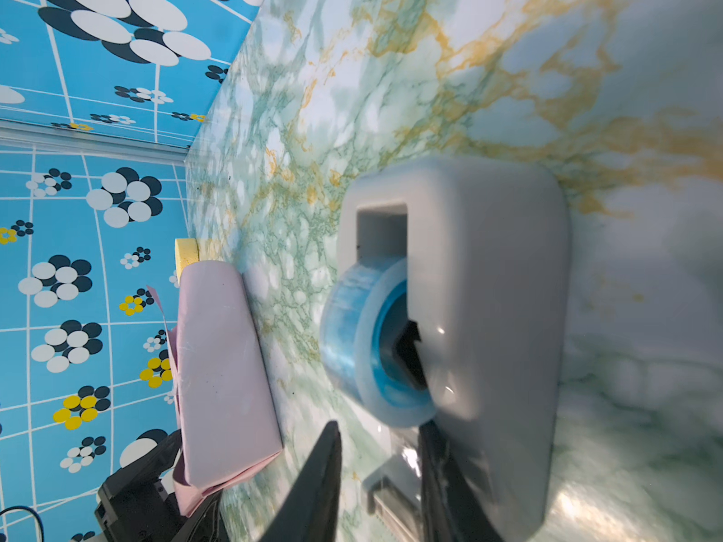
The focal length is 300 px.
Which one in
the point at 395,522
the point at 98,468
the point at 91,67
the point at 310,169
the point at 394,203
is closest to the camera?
the point at 394,203

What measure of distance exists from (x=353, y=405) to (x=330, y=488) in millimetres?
126

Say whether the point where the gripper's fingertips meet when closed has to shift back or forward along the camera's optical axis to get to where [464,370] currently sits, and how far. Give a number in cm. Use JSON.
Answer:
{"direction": "back", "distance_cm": 2.4}

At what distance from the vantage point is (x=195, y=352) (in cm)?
30.7

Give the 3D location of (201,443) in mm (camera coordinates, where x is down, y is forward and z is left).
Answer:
(139, 273, 136)

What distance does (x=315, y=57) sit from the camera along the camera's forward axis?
0.205 metres

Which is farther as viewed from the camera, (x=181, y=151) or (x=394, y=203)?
(x=181, y=151)

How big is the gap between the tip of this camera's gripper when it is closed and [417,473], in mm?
24

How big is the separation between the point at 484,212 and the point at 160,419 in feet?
3.413

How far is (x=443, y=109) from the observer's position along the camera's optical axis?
121 millimetres

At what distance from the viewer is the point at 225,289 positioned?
0.351 metres

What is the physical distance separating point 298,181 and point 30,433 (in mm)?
921

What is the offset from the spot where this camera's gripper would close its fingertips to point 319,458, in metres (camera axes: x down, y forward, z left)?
(-0.006, -0.021, 0.015)

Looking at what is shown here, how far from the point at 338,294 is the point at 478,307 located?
1.45 inches

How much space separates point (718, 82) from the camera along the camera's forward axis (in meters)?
0.060

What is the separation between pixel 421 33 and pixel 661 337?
0.135 m

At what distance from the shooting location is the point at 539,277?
0.260ft

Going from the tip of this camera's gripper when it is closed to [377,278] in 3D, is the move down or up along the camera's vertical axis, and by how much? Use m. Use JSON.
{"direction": "up", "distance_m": 0.047}

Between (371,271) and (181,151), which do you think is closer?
(371,271)

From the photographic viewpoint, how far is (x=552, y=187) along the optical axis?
8.4cm

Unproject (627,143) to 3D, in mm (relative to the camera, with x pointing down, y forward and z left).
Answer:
(-31, 74, -69)

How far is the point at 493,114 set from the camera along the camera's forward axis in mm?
103

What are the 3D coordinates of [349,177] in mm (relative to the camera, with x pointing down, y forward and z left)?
(-52, 180, 6)

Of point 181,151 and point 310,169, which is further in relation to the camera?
point 181,151

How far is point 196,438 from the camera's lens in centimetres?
27.3

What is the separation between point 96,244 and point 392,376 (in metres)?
0.937

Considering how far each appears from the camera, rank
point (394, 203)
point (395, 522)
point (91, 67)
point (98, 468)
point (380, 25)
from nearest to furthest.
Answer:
1. point (394, 203)
2. point (395, 522)
3. point (380, 25)
4. point (91, 67)
5. point (98, 468)
